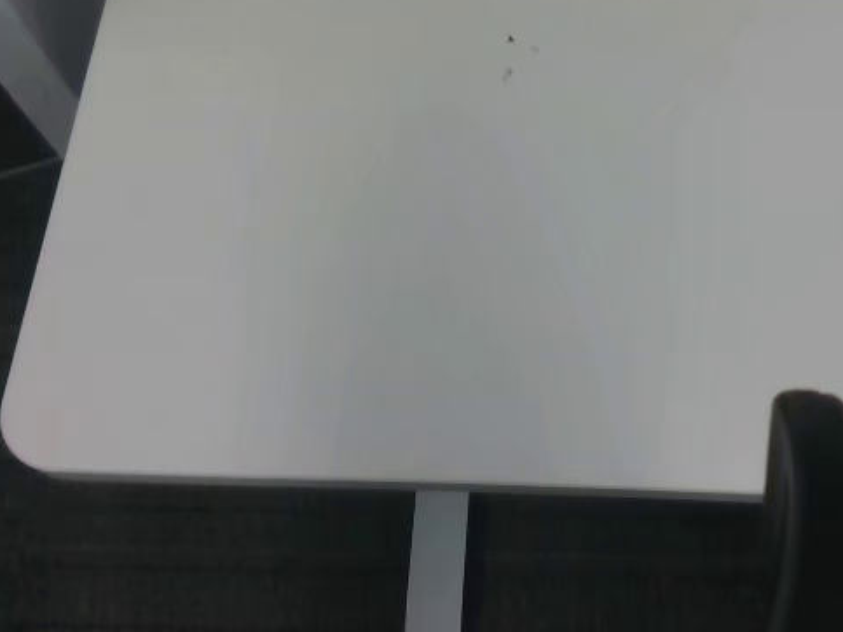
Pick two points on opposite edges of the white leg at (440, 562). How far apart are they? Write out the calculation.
Actual span ≈ 5.9 cm
Endpoints: (411, 560), (463, 564)
Span in pixels = sqrt((463 - 411)^2 + (564 - 560)^2) = 52 px
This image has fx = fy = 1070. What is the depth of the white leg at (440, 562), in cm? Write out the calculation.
Depth = focal length * actual span / span in pixels = 1070 * 5.9 / 52 = 121.4 cm
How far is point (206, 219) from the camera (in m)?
0.53
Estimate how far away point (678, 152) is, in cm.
54.1
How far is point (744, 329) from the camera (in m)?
0.50
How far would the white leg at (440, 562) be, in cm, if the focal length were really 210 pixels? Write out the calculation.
Depth = focal length * actual span / span in pixels = 210 * 5.9 / 52 = 23.8 cm
